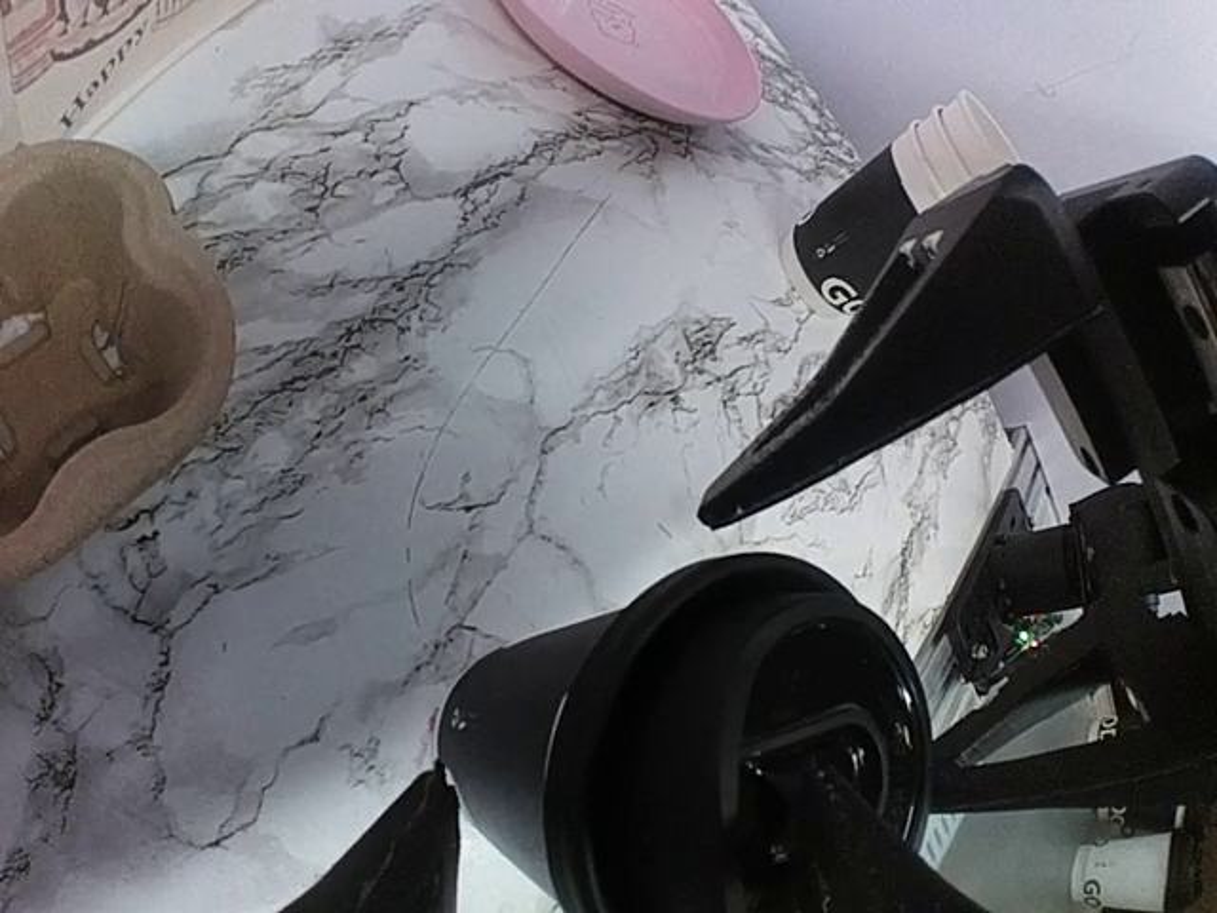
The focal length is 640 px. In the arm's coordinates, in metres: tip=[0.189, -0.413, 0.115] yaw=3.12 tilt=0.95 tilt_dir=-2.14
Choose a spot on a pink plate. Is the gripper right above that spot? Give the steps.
Pink plate: pixel (637, 56)
Going straight down, the gripper lands at: (626, 803)
Error right in the image: about 0.083 m
Error up in the image: about 0.362 m
Image right, in the arm's axes = (cos(yaw), sin(yaw)) = (cos(3.12), sin(3.12)) = (-1.000, 0.022)
Image up, in the arm's axes = (-sin(yaw), cos(yaw)) = (-0.022, -1.000)
Move = error right * image right + error up * image up = 0.083 * (-1.000, 0.022) + 0.362 * (-0.022, -1.000) = (-0.091, -0.360) m
Target = tip + move = (0.189, -0.413) + (-0.091, -0.360) = (0.098, -0.773) m
Distance to move = sqrt((-0.091)^2 + (-0.360)^2) = 0.371 m
Lined up (within 0.02 m)? 0.371 >= 0.02, so no
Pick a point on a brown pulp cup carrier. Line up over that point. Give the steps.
Brown pulp cup carrier: pixel (84, 343)
Going straight down, the gripper lands at: (626, 803)
Error right in the image: about -0.119 m
Error up in the image: about 0.102 m
Image right, in the arm's axes = (cos(yaw), sin(yaw)) = (cos(3.12), sin(3.12)) = (-1.000, 0.022)
Image up, in the arm's axes = (-sin(yaw), cos(yaw)) = (-0.022, -1.000)
Move = error right * image right + error up * image up = -0.119 * (-1.000, 0.022) + 0.102 * (-0.022, -1.000) = (0.117, -0.105) m
Target = tip + move = (0.189, -0.413) + (0.117, -0.105) = (0.306, -0.518) m
Distance to move = sqrt(0.117^2 + (-0.105)^2) = 0.157 m
Lined up before the move (within 0.02 m)? 0.157 >= 0.02, so no
